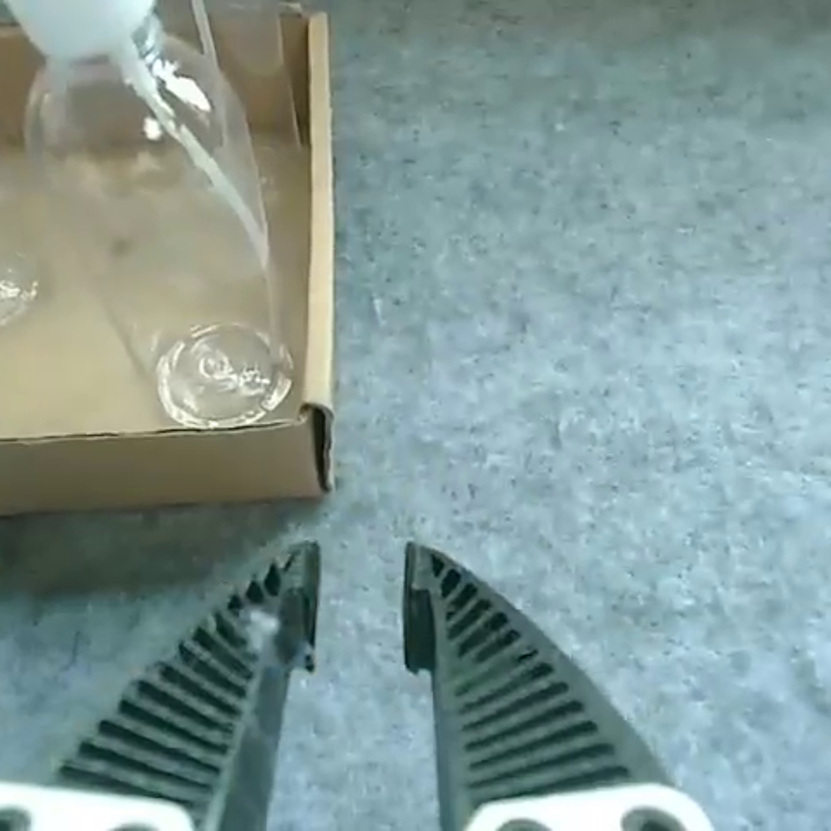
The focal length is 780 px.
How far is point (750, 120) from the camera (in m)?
0.28
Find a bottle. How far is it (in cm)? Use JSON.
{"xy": [191, 198], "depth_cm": 25.8}
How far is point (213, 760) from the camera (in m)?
0.08
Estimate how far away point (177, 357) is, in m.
0.22
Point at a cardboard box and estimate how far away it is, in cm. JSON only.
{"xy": [125, 459], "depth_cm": 17.8}
